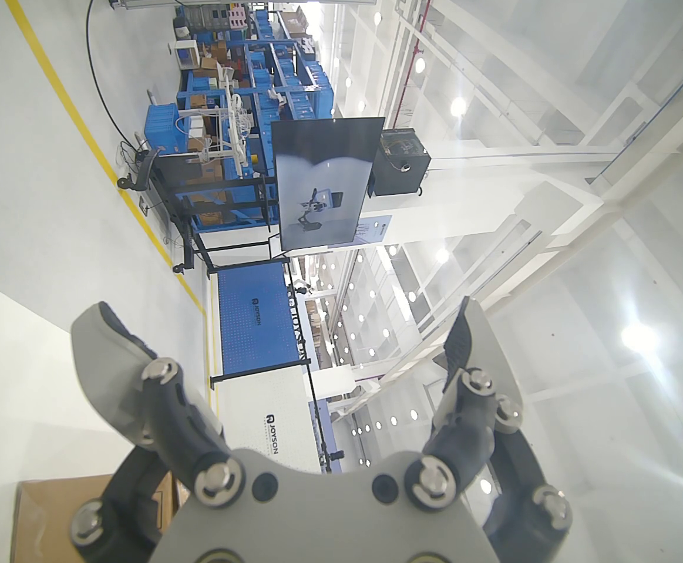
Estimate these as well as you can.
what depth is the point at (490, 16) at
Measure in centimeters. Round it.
It's 391 centimeters away.
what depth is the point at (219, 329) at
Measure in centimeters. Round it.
It's 337 centimeters away.
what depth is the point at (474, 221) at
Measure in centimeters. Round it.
It's 399 centimeters away.
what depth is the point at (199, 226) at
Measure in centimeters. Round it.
It's 299 centimeters away.
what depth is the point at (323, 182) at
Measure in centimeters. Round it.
It's 236 centimeters away.
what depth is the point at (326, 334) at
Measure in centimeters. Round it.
It's 743 centimeters away.
